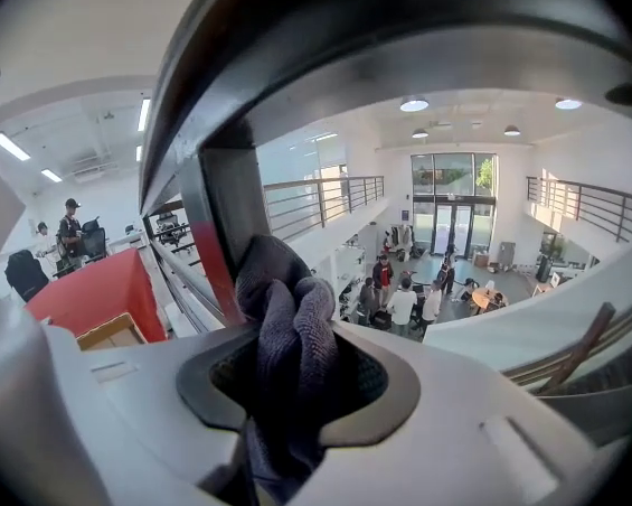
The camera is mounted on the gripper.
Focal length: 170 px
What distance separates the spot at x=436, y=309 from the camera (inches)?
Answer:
123.9 inches.
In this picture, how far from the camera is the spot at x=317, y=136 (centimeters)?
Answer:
432.5 centimeters.
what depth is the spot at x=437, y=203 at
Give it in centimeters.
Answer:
572.7 centimeters.
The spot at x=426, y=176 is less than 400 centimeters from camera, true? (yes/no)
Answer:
No.
